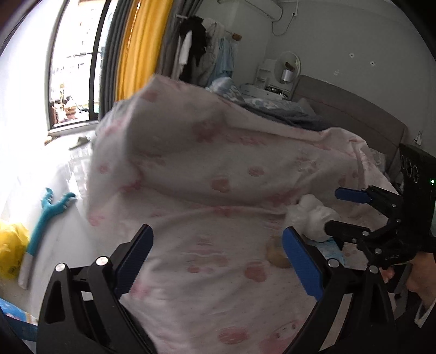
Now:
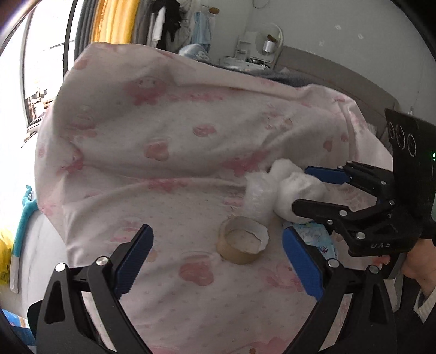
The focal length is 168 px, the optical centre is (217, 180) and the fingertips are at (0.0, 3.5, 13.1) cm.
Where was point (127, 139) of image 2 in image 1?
[194, 171]
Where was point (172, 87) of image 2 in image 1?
[225, 128]
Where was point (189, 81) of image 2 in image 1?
[239, 126]
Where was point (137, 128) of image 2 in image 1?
[201, 163]
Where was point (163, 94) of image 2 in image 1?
[217, 134]
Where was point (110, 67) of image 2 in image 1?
[177, 104]
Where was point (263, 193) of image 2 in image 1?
[298, 219]
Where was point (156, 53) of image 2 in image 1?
[214, 98]
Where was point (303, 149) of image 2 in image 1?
[323, 185]
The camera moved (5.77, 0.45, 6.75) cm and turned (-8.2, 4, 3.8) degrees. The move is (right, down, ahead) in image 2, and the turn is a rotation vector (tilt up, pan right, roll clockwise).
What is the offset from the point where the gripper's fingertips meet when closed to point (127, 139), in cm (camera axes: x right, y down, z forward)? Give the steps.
Same point in image 1: (194, 171)
Lens distortion: too large to triangulate
Estimated depth ≈ 18.3 cm
Right of the camera ≈ -11.1 cm
Down from the camera ≈ -5.1 cm
From the fingertips = (right, down, depth) - fingertips = (-11.1, -5.1, 18.3) - (0.0, 3.5, 13.1) = (-11.1, -8.6, 5.2) cm
Between the fingers? no
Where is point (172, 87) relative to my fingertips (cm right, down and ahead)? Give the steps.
Same point in image 1: (225, 128)
Lens distortion: too large to triangulate
Estimated depth ≈ 22.7 cm
Right of the camera ≈ -6.9 cm
Down from the camera ≈ -14.6 cm
From the fingertips = (right, down, depth) - fingertips = (-6.9, -14.6, 22.7) - (0.0, 3.5, 13.1) = (-6.9, -18.1, 9.6) cm
Between the fingers? no
